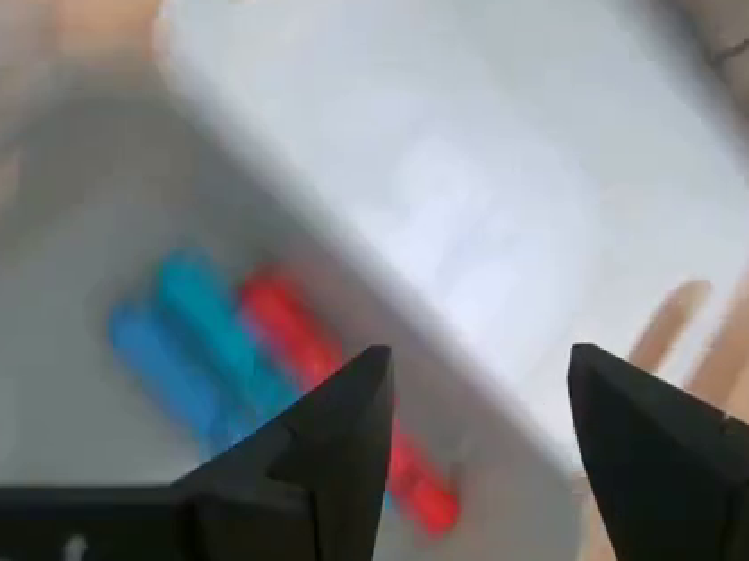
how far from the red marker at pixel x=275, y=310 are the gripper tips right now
10.9 centimetres

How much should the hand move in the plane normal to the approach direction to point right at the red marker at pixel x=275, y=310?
left by 6.4 centimetres / down by 2.4 centimetres

